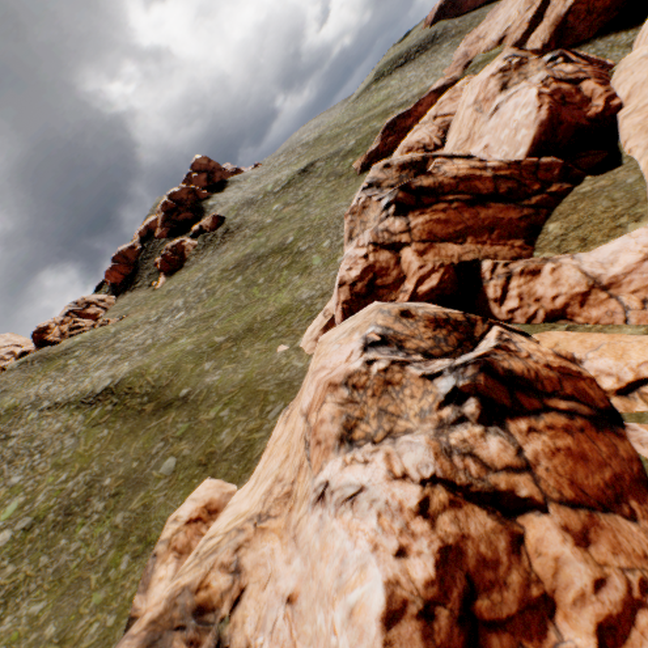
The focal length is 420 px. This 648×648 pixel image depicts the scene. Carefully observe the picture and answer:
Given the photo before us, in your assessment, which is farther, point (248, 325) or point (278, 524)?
point (248, 325)

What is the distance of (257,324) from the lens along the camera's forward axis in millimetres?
35036

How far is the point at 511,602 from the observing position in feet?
29.3

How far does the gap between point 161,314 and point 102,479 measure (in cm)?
2516

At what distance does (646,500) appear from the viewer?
11439 millimetres

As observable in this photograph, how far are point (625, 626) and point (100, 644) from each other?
835 inches

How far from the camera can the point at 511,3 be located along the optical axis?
56183 mm

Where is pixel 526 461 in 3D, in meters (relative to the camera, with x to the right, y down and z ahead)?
(5.32, 3.59, 10.75)

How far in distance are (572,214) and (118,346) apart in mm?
44883

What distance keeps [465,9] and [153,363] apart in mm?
83122

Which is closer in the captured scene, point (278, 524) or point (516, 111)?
point (278, 524)

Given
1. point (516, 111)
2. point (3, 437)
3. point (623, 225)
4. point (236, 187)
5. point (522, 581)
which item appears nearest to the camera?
point (522, 581)

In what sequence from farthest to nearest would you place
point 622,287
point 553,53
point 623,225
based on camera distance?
point 553,53 > point 623,225 > point 622,287

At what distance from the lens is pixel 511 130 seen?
28.4 m

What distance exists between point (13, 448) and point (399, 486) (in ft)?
134

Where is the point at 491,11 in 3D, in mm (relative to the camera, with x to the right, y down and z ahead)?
(26180, -48823, 63669)

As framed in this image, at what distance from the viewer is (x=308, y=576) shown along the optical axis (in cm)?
1204

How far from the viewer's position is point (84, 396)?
129 feet

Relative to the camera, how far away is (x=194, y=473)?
82.5 feet

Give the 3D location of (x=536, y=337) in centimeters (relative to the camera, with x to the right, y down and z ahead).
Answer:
(953, 57, 1835)

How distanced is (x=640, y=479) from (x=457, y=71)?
5705 centimetres

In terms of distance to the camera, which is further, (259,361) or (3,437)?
(3,437)

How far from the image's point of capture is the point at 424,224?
23.7m
